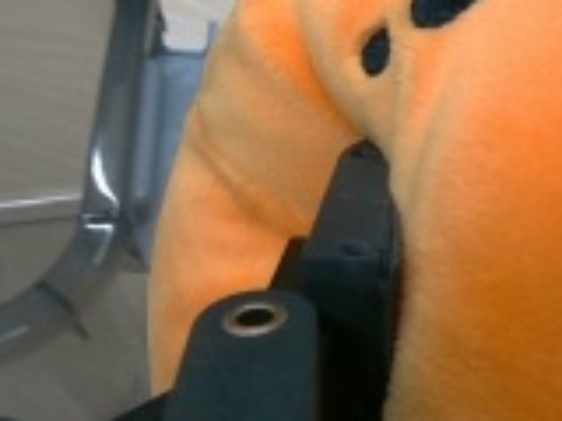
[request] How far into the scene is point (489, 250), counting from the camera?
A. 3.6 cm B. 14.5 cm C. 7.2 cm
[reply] C.
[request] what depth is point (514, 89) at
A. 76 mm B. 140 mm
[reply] A.
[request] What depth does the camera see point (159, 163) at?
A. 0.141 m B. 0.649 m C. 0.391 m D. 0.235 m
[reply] D.
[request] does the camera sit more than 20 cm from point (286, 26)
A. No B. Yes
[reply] A.
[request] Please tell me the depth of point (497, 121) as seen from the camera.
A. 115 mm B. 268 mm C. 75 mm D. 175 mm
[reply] C.
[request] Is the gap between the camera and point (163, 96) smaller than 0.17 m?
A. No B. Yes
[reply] A.
